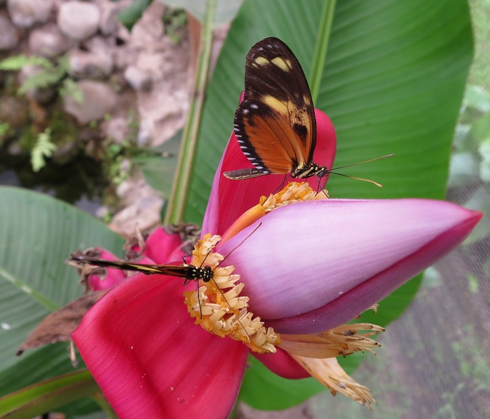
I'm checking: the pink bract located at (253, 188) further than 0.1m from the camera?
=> yes
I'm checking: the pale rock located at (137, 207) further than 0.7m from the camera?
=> no
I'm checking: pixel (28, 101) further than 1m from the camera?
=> no
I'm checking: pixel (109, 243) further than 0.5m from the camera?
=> no
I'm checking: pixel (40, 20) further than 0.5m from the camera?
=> yes
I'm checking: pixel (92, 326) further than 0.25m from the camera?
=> no
